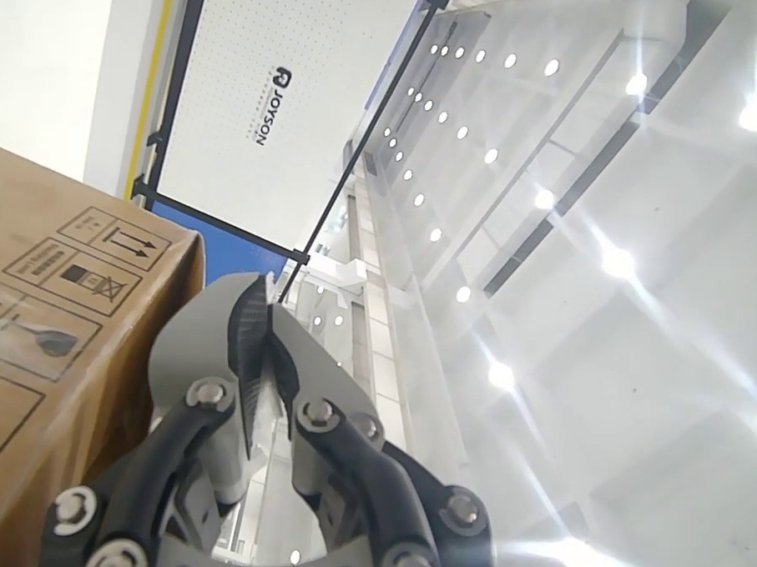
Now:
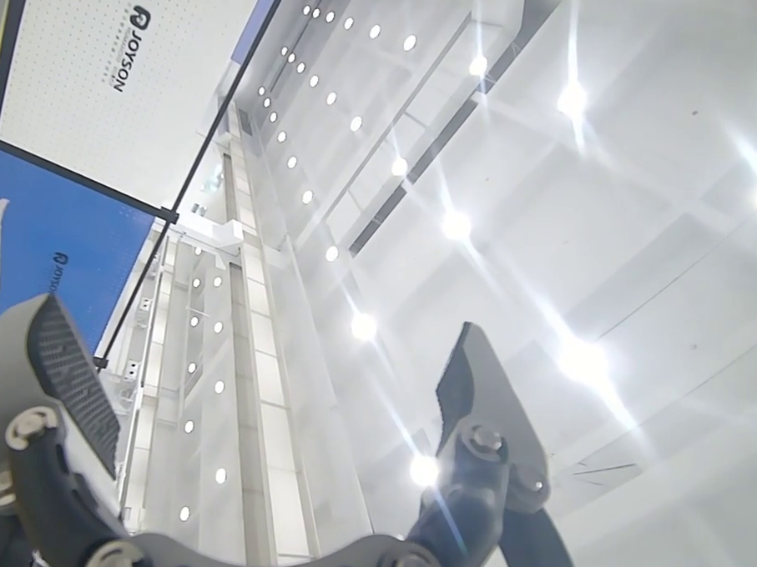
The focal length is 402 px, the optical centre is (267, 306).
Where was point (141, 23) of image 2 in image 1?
[283, 82]
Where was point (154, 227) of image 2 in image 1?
[286, 268]
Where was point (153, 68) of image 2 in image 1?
[290, 120]
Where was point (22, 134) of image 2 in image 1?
[177, 188]
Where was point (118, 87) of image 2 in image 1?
[260, 141]
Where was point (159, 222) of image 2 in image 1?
[291, 263]
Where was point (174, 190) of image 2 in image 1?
[306, 233]
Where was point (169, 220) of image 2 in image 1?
[300, 261]
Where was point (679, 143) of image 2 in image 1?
out of view
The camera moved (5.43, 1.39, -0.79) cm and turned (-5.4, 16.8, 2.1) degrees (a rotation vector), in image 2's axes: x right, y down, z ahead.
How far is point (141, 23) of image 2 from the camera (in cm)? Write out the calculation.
Match in image 1: (283, 82)
Lens distortion: too large to triangulate
Estimated depth ~ 183.0 cm
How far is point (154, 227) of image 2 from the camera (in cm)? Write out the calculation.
Match in image 1: (286, 268)
Lens distortion: small
Without the rotation = (286, 268) rotated by (5.4, -16.8, -2.1) degrees = (163, 229)
Disparity in x = 163 - 154 = 9 px, too small to triangulate
Estimated depth ~ 265.0 cm
